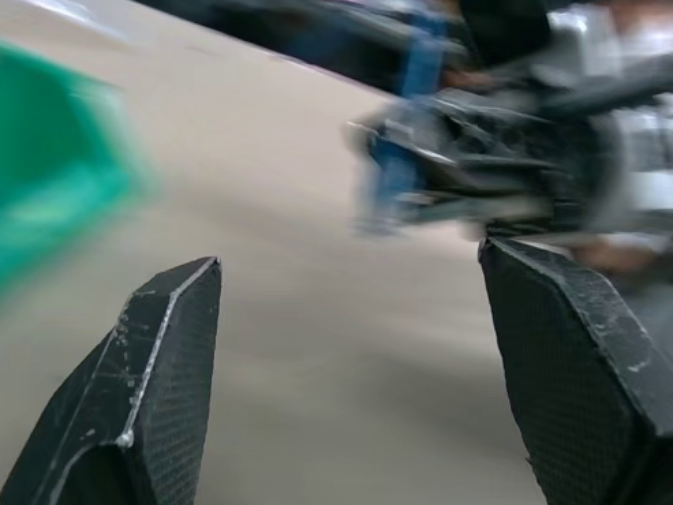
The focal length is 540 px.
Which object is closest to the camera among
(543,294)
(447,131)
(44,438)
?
(44,438)

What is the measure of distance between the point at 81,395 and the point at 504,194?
0.499ft

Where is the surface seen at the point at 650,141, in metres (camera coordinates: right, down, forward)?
(0.108, -0.039, 0.191)

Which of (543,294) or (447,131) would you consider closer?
(543,294)

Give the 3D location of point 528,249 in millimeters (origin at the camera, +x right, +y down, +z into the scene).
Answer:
(33, -1, 96)

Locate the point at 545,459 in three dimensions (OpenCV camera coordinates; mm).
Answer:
(29, 29, 78)

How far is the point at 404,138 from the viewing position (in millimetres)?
156

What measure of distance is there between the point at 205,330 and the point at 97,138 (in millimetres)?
220

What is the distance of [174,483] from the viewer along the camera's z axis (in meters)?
0.068

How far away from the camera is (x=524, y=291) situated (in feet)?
0.282

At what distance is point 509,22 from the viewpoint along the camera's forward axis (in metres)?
0.204

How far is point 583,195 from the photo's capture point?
7.66 inches

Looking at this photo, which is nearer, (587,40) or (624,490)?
(624,490)

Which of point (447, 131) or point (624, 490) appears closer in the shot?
point (624, 490)

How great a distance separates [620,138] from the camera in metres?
0.187

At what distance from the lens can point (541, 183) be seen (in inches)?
7.51

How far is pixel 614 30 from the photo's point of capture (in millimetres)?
199

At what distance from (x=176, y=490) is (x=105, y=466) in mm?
15

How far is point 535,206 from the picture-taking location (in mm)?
194

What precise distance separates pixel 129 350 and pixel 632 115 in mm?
185

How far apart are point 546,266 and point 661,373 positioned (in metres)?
0.023

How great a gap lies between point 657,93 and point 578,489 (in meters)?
0.161

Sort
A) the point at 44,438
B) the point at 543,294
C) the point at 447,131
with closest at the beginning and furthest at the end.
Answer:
the point at 44,438 < the point at 543,294 < the point at 447,131
